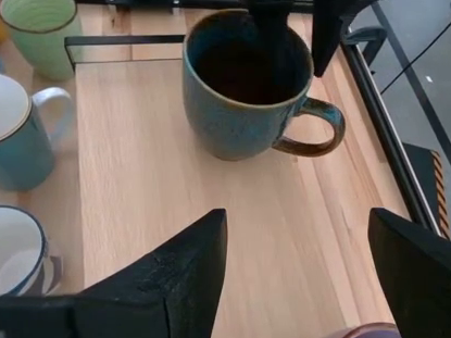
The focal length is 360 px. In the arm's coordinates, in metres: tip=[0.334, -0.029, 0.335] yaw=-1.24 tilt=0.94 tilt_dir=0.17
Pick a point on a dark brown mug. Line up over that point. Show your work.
Dark brown mug: pixel (248, 86)
Where the gripper would land: (229, 320)
Error right in the image: about -0.003 m
Error up in the image: about 0.172 m
Image right, in the arm's axes = (cos(yaw), sin(yaw)) = (cos(-1.24), sin(-1.24)) = (0.325, -0.946)
Image up, in the arm's axes = (-sin(yaw), cos(yaw)) = (0.946, 0.325)
Move = error right * image right + error up * image up = -0.003 * (0.325, -0.946) + 0.172 * (0.946, 0.325) = (0.162, 0.059) m
New position = tip + move = (0.334, -0.029) + (0.162, 0.059) = (0.496, 0.030) m
Length of the move = sqrt(0.162^2 + 0.059^2) = 0.172 m
Lined up to begin with (within 0.02 m)? 0.172 >= 0.02, so no
